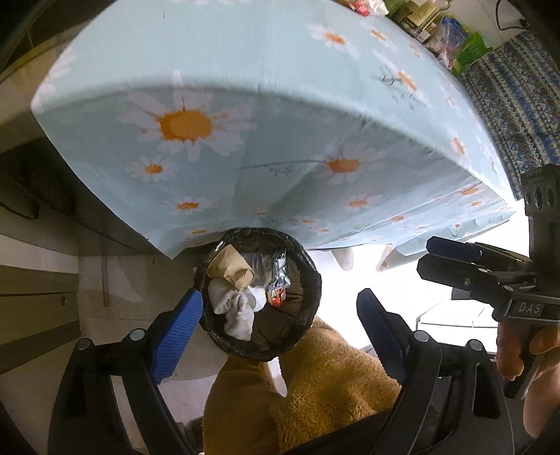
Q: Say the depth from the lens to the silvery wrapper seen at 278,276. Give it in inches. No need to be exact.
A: The camera is separated from the silvery wrapper seen at 278,276 by 17 in.
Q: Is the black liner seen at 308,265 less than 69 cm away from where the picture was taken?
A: Yep
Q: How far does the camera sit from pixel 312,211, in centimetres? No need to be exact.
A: Measured from the camera, pixel 312,211 is 27 cm away.
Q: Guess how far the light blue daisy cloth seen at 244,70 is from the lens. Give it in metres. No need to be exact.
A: The light blue daisy cloth seen at 244,70 sits 0.07 m from the camera.
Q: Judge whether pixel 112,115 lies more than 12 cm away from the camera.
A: Nope
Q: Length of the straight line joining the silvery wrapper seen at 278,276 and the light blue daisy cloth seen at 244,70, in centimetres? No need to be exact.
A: From the silvery wrapper seen at 278,276 to the light blue daisy cloth seen at 244,70 it is 40 cm.
